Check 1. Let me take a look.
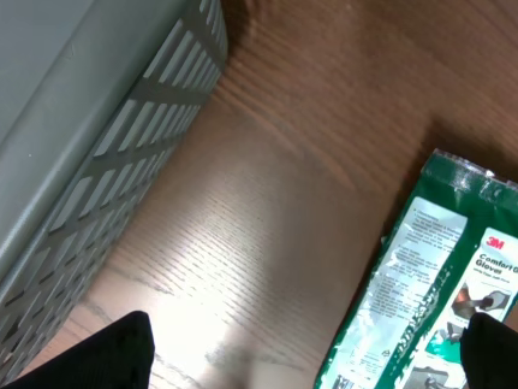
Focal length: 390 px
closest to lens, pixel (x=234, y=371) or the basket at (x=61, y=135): The basket at (x=61, y=135)
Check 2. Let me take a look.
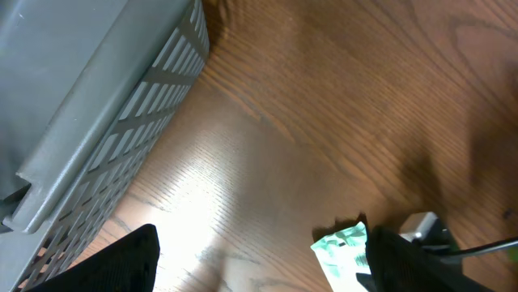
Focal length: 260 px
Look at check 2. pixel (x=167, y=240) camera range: 40 cm
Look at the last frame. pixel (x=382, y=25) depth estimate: 36 cm
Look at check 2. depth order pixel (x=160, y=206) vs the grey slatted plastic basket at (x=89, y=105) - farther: Pixel (x=160, y=206)
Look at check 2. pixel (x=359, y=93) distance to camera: 37 cm
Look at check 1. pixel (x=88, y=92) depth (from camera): 15 cm
